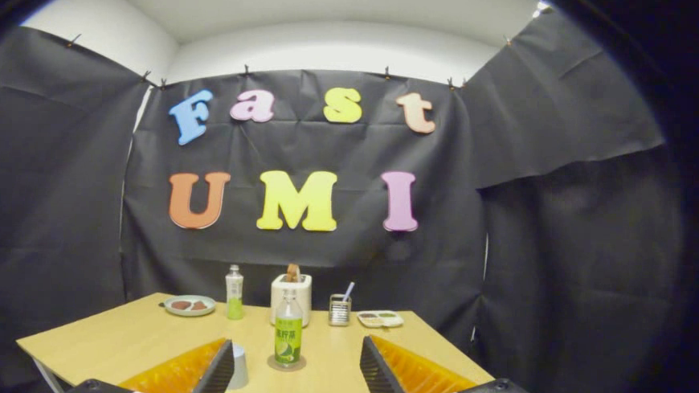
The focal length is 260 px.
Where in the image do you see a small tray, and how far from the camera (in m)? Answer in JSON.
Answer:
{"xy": [380, 318], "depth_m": 0.834}

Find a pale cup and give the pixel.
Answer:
(238, 366)

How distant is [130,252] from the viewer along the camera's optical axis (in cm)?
88.7

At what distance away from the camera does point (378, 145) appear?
4.055 ft

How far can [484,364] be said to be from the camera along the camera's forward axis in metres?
0.853

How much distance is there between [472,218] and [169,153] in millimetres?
1560

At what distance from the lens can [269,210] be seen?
1.098 metres

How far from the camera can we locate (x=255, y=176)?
1128 mm

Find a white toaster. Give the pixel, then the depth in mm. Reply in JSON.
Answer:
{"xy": [304, 291], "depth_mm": 753}

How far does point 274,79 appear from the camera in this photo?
1273 millimetres

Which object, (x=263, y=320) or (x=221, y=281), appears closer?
(x=263, y=320)

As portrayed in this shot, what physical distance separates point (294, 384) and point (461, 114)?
1560mm

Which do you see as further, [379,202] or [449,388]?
[379,202]

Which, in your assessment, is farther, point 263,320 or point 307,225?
point 307,225

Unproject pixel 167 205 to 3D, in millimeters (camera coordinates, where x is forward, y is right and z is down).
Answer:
(1018, -858, 14)

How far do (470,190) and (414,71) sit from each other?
2.895ft

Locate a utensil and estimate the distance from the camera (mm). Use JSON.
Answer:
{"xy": [339, 309], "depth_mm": 804}

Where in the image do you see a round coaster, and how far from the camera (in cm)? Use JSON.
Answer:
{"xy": [300, 366], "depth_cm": 46.8}

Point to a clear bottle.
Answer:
(288, 332)

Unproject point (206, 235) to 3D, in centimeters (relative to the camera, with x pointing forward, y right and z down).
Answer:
(101.7, -63.1, 18.6)

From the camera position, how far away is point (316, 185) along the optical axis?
116.0 centimetres

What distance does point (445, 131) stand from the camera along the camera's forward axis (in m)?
1.276

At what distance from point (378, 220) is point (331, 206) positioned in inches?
8.50
